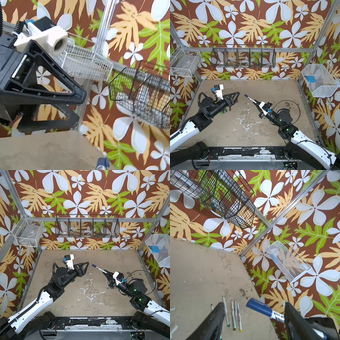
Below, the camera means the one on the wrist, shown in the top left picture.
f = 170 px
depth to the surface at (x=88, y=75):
0.716 m.
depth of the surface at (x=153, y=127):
0.651 m.
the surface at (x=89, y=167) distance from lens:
0.681 m.
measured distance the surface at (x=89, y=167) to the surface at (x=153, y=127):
0.296 m.
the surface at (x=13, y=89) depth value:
0.162 m.
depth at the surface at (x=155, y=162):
0.633 m.
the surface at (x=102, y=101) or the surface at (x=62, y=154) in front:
The surface at (x=62, y=154).
